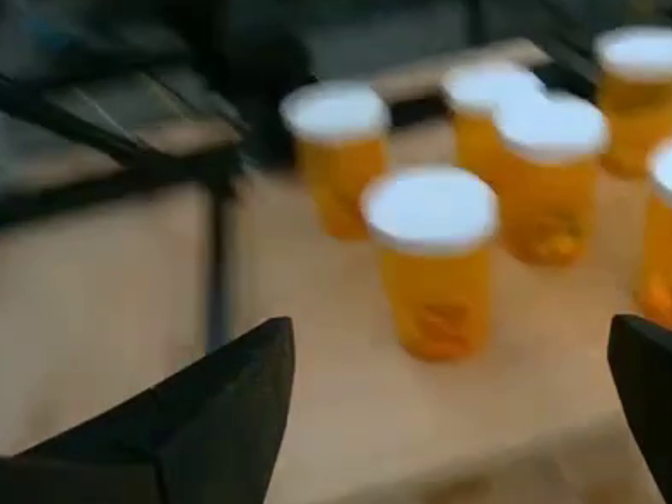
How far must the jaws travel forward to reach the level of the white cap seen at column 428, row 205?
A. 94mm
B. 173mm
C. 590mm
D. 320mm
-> A
